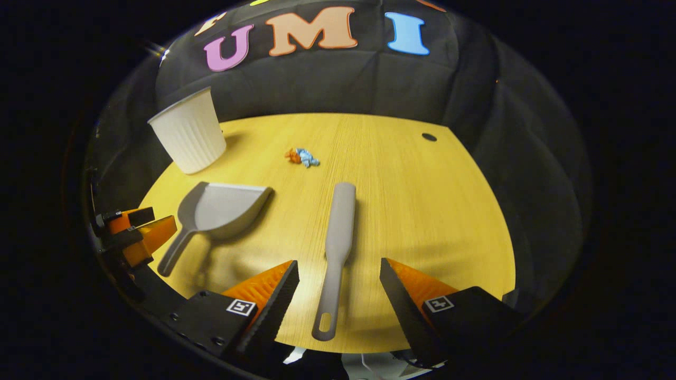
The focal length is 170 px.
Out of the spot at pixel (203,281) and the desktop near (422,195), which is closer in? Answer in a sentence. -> The spot at pixel (203,281) is closer.
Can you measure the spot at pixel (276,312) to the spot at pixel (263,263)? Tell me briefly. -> Around 0.149 m, point to point.
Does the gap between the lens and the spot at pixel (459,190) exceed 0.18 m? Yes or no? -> Yes.
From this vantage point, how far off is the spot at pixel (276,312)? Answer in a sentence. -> The depth is 0.087 m.
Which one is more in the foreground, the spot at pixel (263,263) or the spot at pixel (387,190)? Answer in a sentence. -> The spot at pixel (263,263) is closest.
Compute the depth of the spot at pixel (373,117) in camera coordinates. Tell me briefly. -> Maybe 0.512 m.
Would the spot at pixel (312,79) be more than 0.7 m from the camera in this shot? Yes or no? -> No.
